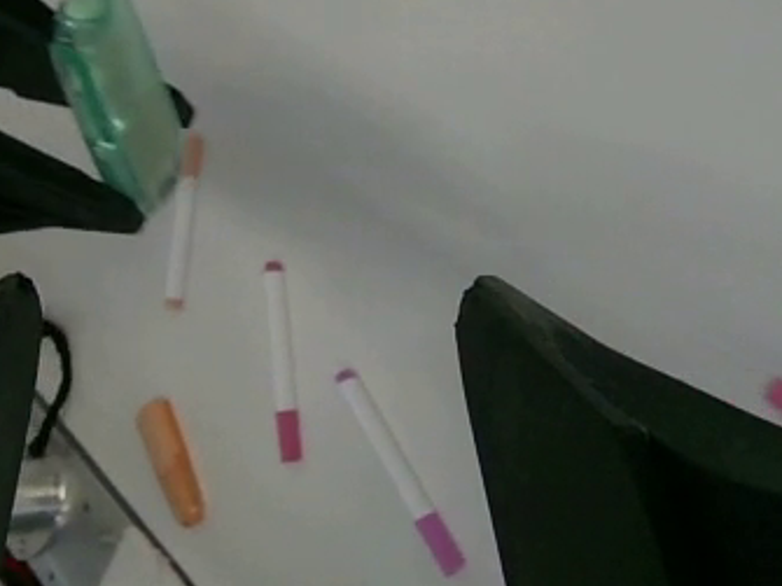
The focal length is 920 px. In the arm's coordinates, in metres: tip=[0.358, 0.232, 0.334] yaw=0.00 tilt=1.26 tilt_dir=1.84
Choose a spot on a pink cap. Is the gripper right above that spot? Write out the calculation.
Pink cap: at (433, 531)
Spot straight below the gripper: (760, 384)
Error right in the image ≈ -0.168 m
Error up in the image ≈ -0.067 m
Image right, in the arm's axes = (cos(yaw), sin(yaw)) = (cos(0.00), sin(0.00)) = (1.000, 0.000)
Image up, in the arm's axes = (-sin(yaw), cos(yaw)) = (0.000, 1.000)
Move = error right × image right + error up × image up = -0.168 × (1.000, 0.000) + (-0.067) × (0.000, 1.000) = (-0.168, -0.067) m
New position = tip + move = (0.358, 0.232) + (-0.168, -0.067) = (0.190, 0.165) m
Distance to move = √((-0.168)² + (-0.067)²) = 0.181 m
Lined up (within 0.02 m)? 0.181 ≥ 0.02, so no
